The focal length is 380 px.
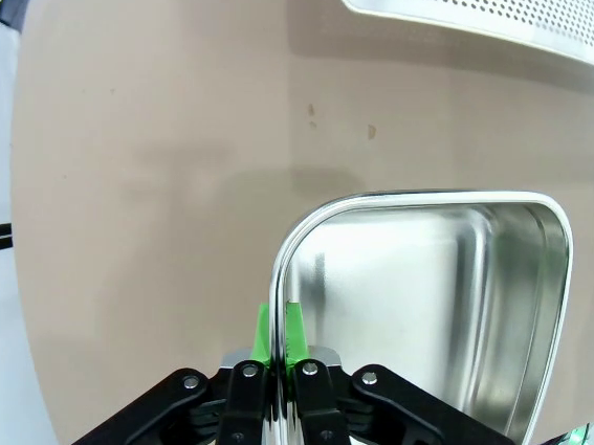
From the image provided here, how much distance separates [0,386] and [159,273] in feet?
2.21

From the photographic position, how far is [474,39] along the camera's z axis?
0.34 meters

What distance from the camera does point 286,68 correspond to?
1.079 ft

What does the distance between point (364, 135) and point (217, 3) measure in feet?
0.63

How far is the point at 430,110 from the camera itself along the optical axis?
340 mm

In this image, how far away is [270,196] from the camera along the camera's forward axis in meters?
0.34

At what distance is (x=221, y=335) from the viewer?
0.35m

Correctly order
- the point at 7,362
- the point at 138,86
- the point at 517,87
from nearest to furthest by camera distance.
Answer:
the point at 138,86 → the point at 517,87 → the point at 7,362

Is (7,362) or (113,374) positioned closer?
(113,374)

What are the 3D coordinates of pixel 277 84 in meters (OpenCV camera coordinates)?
(-0.018, -0.126, 0.330)

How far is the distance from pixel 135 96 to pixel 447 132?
30.1cm

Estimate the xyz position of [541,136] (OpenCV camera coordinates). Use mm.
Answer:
(267, -95, 349)

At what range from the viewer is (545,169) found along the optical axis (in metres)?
0.35

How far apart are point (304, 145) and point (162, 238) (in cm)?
15.6

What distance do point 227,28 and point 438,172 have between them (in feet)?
0.80

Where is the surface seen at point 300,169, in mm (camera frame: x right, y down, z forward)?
(3, -48, 339)

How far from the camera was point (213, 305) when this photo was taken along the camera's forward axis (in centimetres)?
34.7

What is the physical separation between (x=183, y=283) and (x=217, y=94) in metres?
0.18

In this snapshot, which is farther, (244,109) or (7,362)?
(7,362)

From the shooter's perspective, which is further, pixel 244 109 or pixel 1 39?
pixel 1 39

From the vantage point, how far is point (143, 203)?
13.14 inches

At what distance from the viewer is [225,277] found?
1.133ft

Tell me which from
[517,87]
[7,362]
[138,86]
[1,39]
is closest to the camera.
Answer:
[138,86]
